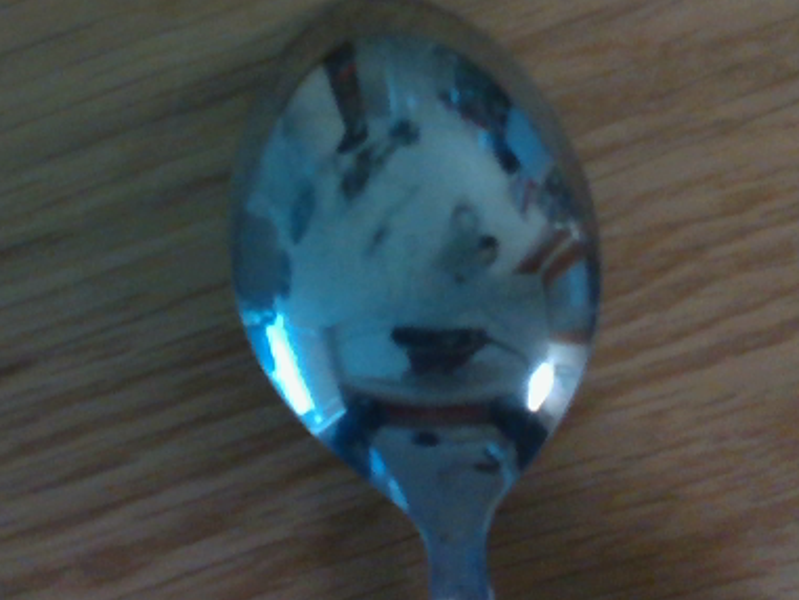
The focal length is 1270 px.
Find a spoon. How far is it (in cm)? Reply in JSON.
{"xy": [414, 229], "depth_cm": 12.8}
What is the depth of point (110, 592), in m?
0.14
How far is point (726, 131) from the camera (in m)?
0.15
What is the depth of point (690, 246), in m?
0.15
